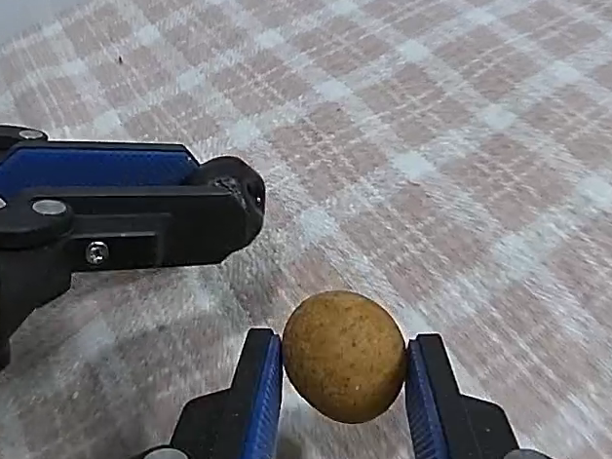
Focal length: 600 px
Give me the width of the brown round fruit at column 345, row 355, please.
Answer:
Roughly 0.026 m
